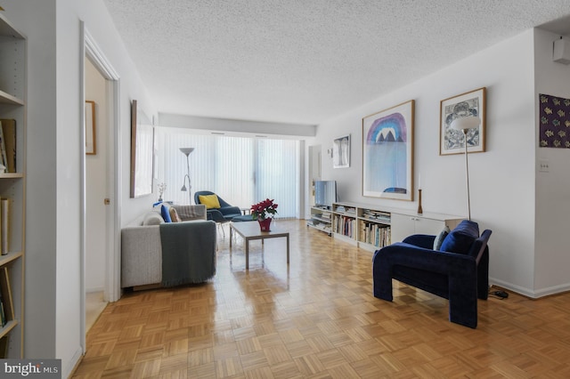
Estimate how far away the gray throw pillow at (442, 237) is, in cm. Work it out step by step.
Edge pixels: (447, 225), (433, 250)
Real size ≈ 26.3 cm
Size in pixels = √((447 - 433)² + (250 - 225)²) = 29 px
Focal length ≈ 260 px
Distance from the camera = focal length × real size / size in pixels = 260 × 26.3 / 29 = 235.8 cm
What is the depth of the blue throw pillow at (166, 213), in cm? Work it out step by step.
Edge pixels: (163, 203), (167, 222)
Real size ≈ 26.2 cm
Size in pixels = √((167 - 163)² + (222 - 203)²) = 19 px
Distance from the camera = focal length × real size / size in pixels = 260 × 26.2 / 19 = 358.5 cm
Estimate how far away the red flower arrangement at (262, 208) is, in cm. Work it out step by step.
Edge pixels: (250, 208), (277, 208)
Real size ≈ 38.1 cm
Size in pixels = 277 - 250 = 27 px
Distance from the camera = focal length × real size / size in pixels = 260 × 38.1 / 27 = 366.9 cm
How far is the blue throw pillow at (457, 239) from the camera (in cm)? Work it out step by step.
Edge pixels: (471, 220), (452, 252)
Real size ≈ 30.7 cm
Size in pixels = √((471 - 452)² + (252 - 220)²) = 37 px
Distance from the camera = focal length × real size / size in pixels = 260 × 30.7 / 37 = 215.7 cm
